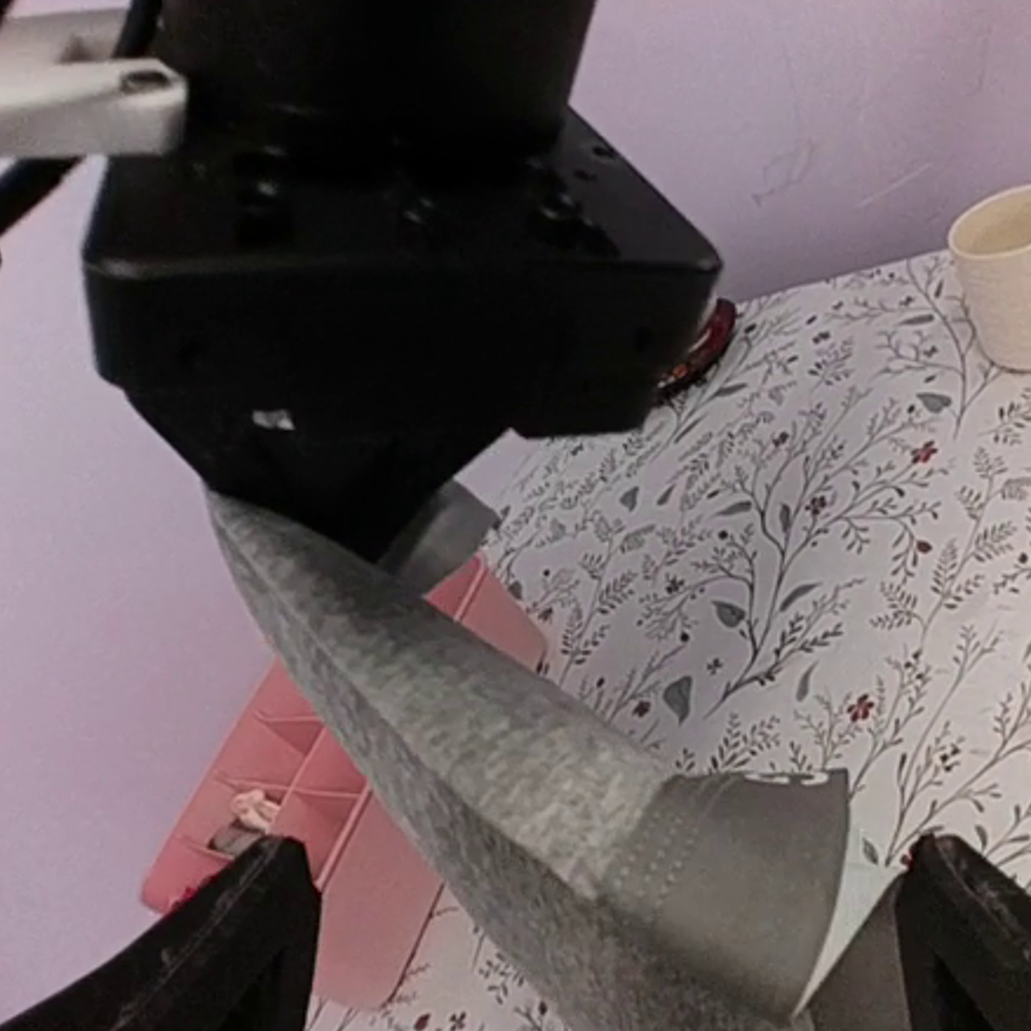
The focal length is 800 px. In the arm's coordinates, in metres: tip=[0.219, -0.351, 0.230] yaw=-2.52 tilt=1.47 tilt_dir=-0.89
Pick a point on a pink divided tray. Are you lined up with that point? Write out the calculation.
Pink divided tray: at (381, 891)
Where the gripper would land, going straight down: (608, 887)
Gap right in the picture ≈ -0.266 m
Gap up in the picture ≈ 0.160 m
Picture right, in the arm's axes = (cos(yaw), sin(yaw)) = (cos(-2.52), sin(-2.52)) = (-0.813, -0.582)
Picture up, in the arm's axes = (-sin(yaw), cos(yaw)) = (0.582, -0.813)
Move = gap right × picture right + gap up × picture up = -0.266 × (-0.813, -0.582) + 0.160 × (0.582, -0.813) = (0.309, 0.025) m
New position = tip + move = (0.219, -0.351) + (0.309, 0.025) = (0.528, -0.326) m
Length of the move = √(0.309² + 0.025²) = 0.310 m
Lined up (within 0.02 m)? 0.310 ≥ 0.02, so no
